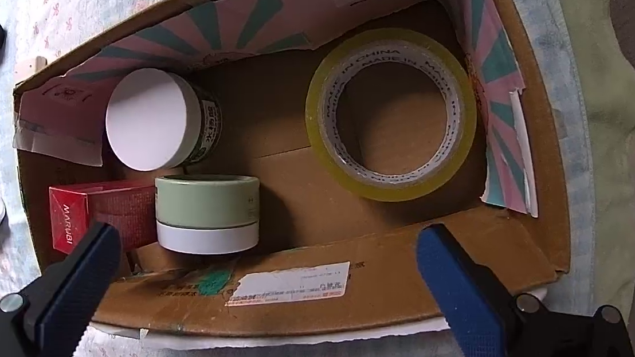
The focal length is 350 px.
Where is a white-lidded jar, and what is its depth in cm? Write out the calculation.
Location: (151, 118)
Edge pixels: (163, 71), (163, 169)
Size in pixels = 169 - 71 = 98 px
Physical size: about 6.3 cm
Distance = focal length * physical size / size in pixels = 350 * 6.3 / 98 = 22.5 cm
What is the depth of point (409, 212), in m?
0.211
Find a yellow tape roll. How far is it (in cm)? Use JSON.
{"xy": [392, 114], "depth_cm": 21.8}
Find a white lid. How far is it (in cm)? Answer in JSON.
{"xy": [207, 239], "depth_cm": 19.6}
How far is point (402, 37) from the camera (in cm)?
18.0
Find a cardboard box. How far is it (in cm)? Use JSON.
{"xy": [380, 303], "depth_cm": 13.5}
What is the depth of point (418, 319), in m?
0.118
